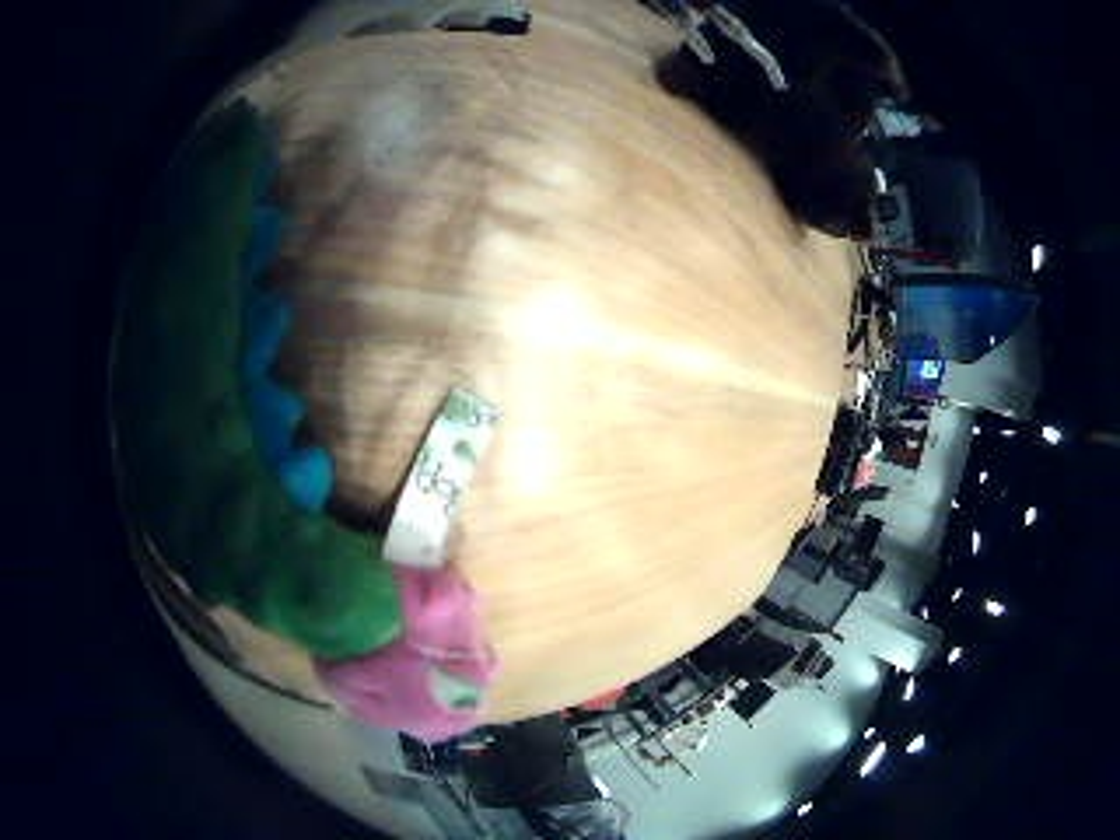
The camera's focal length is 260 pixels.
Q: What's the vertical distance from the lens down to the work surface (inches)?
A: about 3.2 inches
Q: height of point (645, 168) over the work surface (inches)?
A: about 0.0 inches
